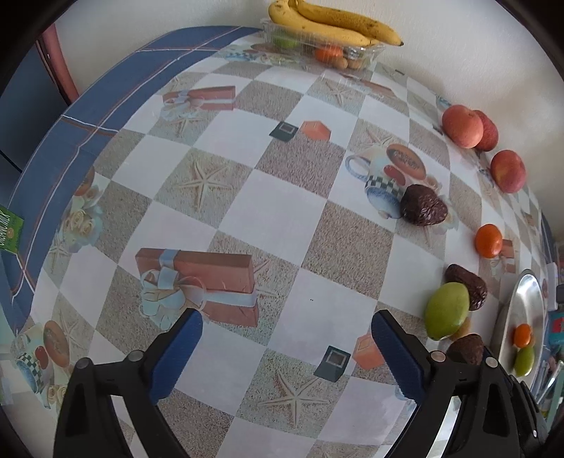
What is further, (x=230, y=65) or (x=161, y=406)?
(x=230, y=65)

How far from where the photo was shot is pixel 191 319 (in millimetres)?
97

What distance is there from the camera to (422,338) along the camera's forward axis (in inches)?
5.85

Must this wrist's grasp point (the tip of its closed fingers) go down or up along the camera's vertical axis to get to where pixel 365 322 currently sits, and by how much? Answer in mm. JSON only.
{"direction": "down", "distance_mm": 21}

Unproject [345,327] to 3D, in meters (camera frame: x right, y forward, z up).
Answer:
(0.043, 0.145, -0.057)

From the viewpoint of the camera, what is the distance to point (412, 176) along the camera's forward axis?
191mm

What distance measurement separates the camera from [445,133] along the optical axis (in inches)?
9.17

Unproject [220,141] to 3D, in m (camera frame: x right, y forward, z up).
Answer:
(-0.059, 0.175, 0.097)

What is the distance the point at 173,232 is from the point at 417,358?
169 millimetres

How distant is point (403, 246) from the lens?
0.17 metres

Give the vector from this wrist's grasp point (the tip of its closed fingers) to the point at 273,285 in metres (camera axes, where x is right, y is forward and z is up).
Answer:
(-0.008, 0.017, 0.009)

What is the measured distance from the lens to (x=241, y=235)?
0.15 meters

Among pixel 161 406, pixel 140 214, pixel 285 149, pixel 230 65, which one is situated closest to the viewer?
pixel 161 406

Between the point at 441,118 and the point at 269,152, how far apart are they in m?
0.29

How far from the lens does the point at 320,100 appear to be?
0.666 feet

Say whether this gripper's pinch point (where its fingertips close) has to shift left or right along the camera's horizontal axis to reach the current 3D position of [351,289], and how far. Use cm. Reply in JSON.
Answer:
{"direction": "right", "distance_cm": 4.9}

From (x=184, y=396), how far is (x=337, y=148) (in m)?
0.24

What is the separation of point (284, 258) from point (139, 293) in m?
0.11

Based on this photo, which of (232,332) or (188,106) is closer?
(232,332)

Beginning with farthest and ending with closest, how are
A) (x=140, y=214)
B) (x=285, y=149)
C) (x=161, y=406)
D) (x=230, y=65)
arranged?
1. (x=230, y=65)
2. (x=285, y=149)
3. (x=140, y=214)
4. (x=161, y=406)

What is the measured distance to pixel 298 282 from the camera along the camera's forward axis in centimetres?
15.0

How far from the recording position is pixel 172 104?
18.3 centimetres

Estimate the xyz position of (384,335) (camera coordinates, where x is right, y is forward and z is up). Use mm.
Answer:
(49, 94, -44)

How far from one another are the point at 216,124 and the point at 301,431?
0.28 meters

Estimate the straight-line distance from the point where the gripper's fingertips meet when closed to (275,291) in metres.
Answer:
0.02

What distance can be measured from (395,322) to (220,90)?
27.3 centimetres
